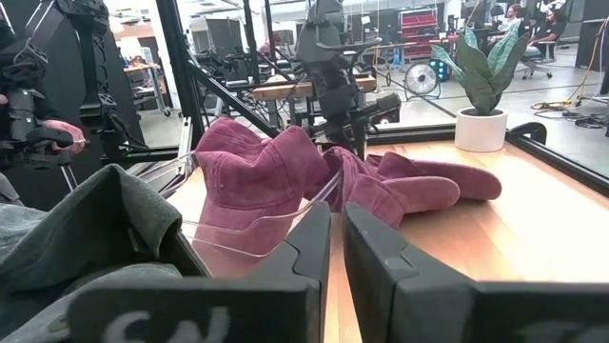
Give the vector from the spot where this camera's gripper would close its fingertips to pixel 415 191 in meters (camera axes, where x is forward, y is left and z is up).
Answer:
(0.282, -0.130, -0.005)

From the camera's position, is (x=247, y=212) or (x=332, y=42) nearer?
(x=247, y=212)

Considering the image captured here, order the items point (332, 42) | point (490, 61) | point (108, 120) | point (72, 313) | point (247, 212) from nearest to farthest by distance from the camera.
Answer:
1. point (72, 313)
2. point (247, 212)
3. point (332, 42)
4. point (490, 61)
5. point (108, 120)

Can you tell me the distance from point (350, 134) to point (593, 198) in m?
0.361

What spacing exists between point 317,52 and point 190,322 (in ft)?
1.479

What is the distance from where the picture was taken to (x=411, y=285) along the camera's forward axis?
0.057 metres

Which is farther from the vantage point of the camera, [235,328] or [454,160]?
[454,160]

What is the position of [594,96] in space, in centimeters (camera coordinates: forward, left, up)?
(349.2, -331.1, 86.5)

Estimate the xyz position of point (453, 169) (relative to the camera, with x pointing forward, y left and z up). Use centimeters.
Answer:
(43.4, -21.1, 0.5)

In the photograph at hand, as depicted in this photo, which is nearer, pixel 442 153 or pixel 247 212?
pixel 247 212

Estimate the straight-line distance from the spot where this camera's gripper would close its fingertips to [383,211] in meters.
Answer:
0.287

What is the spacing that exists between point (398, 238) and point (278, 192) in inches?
10.97

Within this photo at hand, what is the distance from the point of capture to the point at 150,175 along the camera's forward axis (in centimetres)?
72.6

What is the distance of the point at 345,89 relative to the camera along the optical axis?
45.3cm

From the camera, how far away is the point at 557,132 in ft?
9.253

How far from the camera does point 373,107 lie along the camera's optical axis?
0.474 metres

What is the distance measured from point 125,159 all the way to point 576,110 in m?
4.217

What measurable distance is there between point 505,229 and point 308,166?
275 millimetres

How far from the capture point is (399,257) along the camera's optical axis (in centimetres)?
6.7

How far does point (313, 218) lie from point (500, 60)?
63.9 centimetres

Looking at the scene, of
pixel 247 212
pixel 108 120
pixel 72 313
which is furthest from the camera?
pixel 108 120

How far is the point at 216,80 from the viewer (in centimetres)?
77.3

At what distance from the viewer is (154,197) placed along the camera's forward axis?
265 mm

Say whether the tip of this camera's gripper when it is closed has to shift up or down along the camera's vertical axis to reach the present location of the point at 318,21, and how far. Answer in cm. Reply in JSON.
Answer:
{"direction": "up", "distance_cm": 24.0}

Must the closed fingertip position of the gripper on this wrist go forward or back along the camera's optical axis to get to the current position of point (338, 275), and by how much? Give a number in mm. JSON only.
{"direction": "forward", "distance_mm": 247}

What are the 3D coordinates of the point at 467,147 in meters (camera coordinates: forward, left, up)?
(0.665, -0.354, 0.055)

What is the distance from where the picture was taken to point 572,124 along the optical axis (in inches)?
116.94
